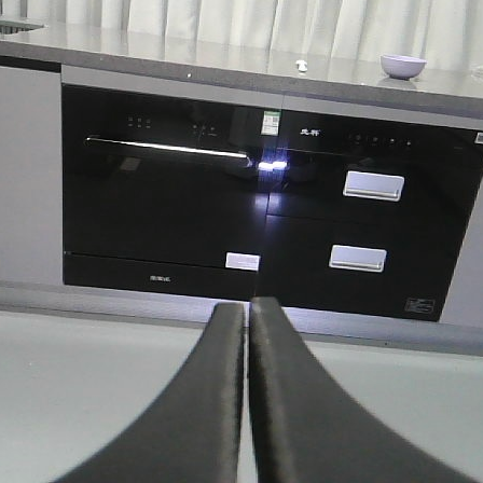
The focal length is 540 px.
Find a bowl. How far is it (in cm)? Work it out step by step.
Position in the image: (400, 67)
Edge pixels: (382, 67), (423, 67)
Size in pixels = 423 − 382 = 41 px
Actual size ≈ 11.7 cm
Distance = focal length × actual size ÷ size in pixels = 540 × 11.7 ÷ 41 = 154.1 cm
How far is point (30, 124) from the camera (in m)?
1.46
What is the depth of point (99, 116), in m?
1.44
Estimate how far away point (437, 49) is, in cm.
194.5
